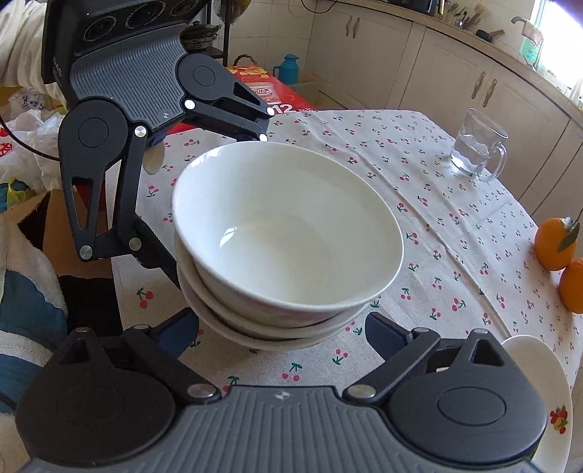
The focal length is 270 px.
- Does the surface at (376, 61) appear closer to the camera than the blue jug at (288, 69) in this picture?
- yes
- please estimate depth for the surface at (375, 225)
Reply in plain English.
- From the lens, the surface at (375, 225) is about 5.2 inches away.
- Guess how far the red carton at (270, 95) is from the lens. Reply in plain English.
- The camera sees the red carton at (270, 95) at a depth of 18.4 inches.
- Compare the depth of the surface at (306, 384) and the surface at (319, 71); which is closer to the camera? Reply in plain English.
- Between the surface at (306, 384) and the surface at (319, 71), the one that comes first in depth is the surface at (306, 384).
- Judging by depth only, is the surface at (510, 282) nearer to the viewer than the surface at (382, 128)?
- yes
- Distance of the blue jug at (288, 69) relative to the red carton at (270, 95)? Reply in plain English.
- The red carton at (270, 95) and the blue jug at (288, 69) sit about 47.1 inches from each other.
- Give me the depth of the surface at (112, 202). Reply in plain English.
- The surface at (112, 202) has a depth from the camera of 8.8 inches.
